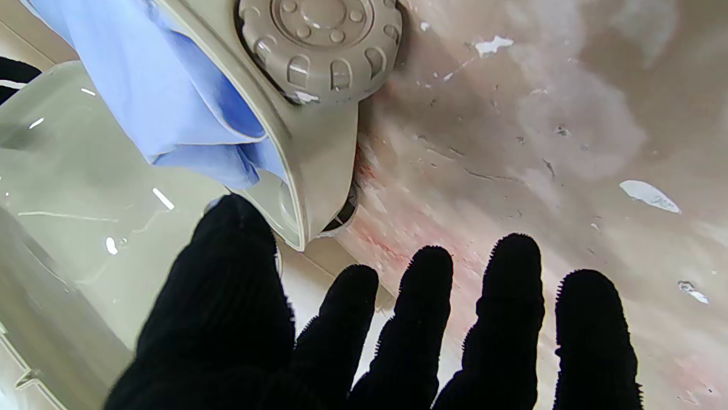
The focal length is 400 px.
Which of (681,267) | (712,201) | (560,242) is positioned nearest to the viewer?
(712,201)

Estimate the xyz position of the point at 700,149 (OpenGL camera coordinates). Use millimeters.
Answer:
(92, 15, -112)

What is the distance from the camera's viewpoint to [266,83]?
0.133m

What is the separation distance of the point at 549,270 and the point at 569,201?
52 millimetres

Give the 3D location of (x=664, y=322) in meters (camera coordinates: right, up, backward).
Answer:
(0.123, -0.048, -0.166)

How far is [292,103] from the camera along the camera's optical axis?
0.465 feet

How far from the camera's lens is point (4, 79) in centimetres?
35.7

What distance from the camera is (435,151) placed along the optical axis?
200mm

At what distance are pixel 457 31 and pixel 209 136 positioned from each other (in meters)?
0.105

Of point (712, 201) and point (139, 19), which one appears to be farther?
point (139, 19)

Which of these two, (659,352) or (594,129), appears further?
(659,352)

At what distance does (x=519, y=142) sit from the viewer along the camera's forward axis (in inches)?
6.18

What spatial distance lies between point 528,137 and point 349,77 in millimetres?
70

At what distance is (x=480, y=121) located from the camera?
0.535 ft

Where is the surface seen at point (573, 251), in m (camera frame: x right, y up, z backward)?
(0.091, -0.020, -0.176)

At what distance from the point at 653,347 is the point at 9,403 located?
1.864 feet

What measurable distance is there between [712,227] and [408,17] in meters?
0.122

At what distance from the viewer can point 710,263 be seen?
13.3 cm

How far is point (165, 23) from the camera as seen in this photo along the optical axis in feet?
0.458

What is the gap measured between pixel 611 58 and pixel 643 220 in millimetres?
60

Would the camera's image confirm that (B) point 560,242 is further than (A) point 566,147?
Yes

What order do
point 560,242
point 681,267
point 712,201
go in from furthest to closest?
point 560,242, point 681,267, point 712,201

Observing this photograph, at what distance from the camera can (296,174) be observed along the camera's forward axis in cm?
16.3
